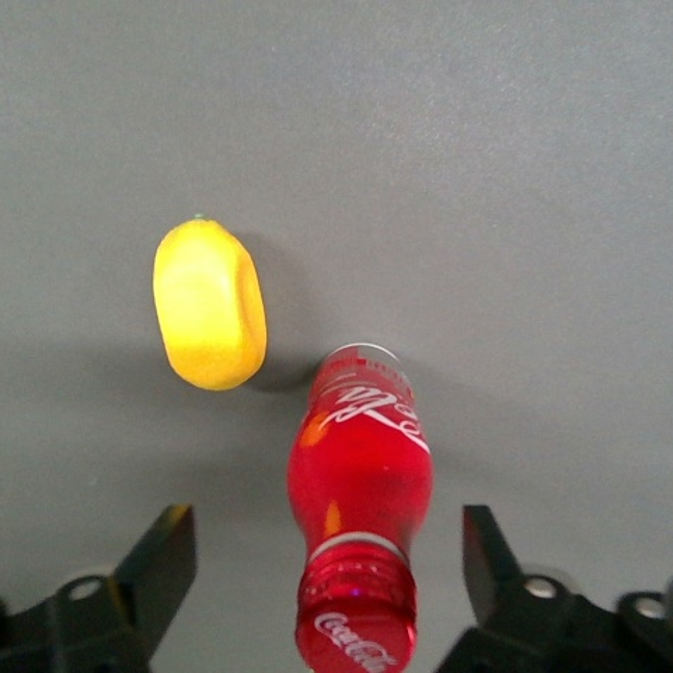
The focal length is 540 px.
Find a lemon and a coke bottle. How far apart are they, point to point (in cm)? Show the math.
Lemon: at (208, 306), depth ≈ 23.2 cm
Coke bottle: at (359, 477), depth ≈ 14.1 cm
Gap across the image ≈ 8.1 cm
Depth gap = 23.2 - 14.1 = 9.1 cm
Distance = √(gap across the image² + depth gap²) = √(8.1² + 9.1²) = 12.2 cm
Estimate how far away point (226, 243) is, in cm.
23.3
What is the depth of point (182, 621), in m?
0.32
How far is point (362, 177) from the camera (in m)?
0.27
